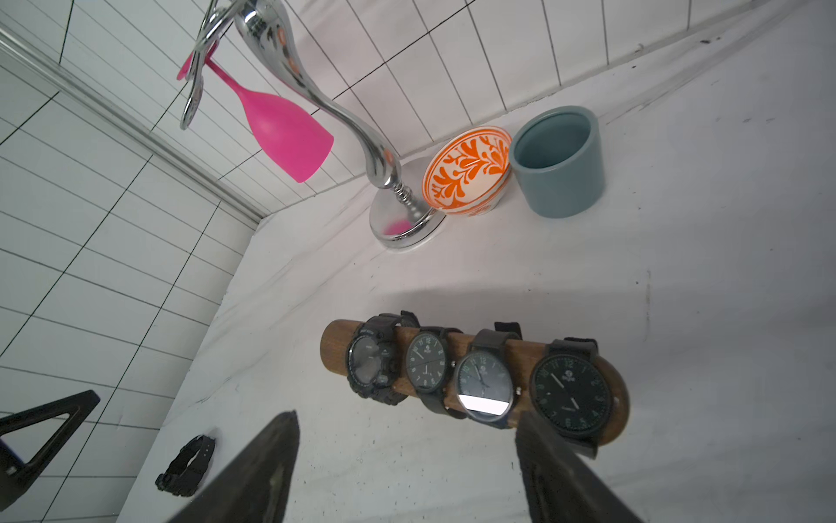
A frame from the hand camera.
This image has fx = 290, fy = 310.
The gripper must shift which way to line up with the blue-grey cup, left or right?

right

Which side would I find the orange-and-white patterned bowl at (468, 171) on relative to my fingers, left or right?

right

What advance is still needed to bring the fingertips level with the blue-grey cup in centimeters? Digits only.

25.2

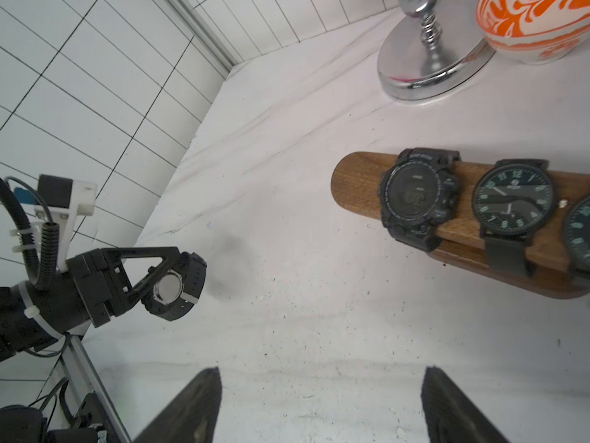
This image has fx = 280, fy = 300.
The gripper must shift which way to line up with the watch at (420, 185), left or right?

right

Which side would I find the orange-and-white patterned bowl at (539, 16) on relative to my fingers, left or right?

right

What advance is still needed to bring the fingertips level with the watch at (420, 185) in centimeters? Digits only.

11.7

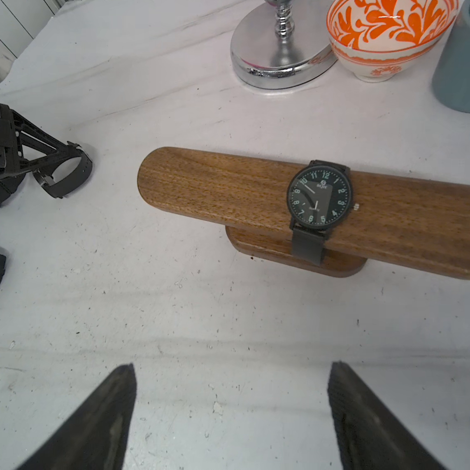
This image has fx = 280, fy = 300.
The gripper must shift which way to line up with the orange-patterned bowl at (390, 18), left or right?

right

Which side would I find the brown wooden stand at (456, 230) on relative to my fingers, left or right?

right

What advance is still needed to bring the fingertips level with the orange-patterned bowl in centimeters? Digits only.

33.5

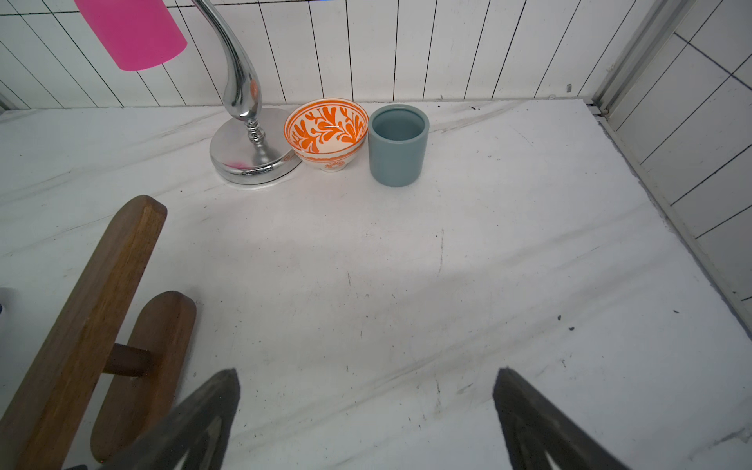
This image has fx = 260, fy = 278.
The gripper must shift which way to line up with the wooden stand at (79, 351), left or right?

left

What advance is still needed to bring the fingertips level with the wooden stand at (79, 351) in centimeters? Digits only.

4.7

